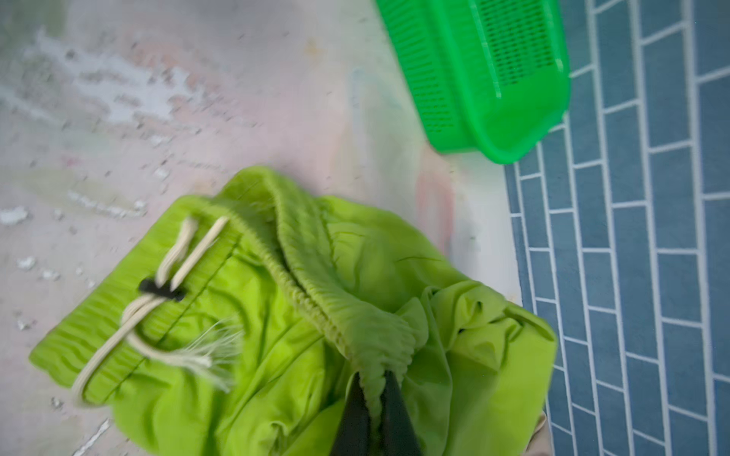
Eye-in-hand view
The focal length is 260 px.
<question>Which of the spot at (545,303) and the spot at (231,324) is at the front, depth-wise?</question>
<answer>The spot at (231,324).</answer>
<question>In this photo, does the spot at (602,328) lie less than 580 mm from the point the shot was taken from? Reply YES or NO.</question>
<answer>YES.</answer>
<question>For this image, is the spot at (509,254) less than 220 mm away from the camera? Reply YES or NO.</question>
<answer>NO.</answer>
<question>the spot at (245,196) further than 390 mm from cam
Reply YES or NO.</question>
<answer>NO.</answer>
